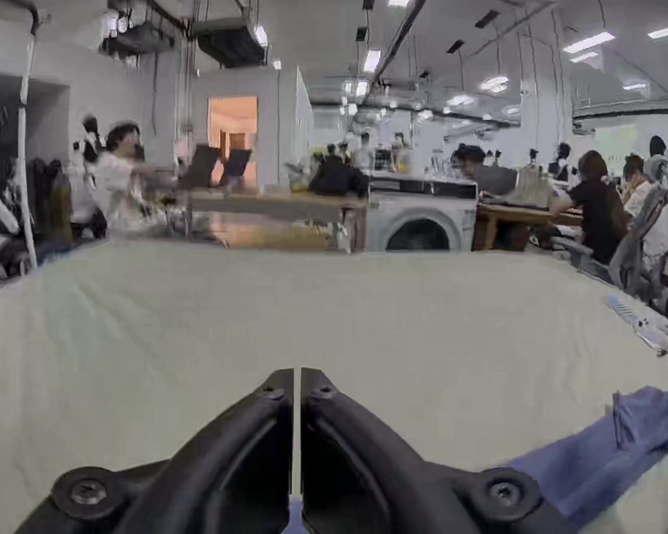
the point at (457, 286) or the point at (480, 261) in front	the point at (457, 286)
the point at (234, 317) distance from viewpoint	45.3 cm
the point at (537, 285) camera distance	75.0 cm
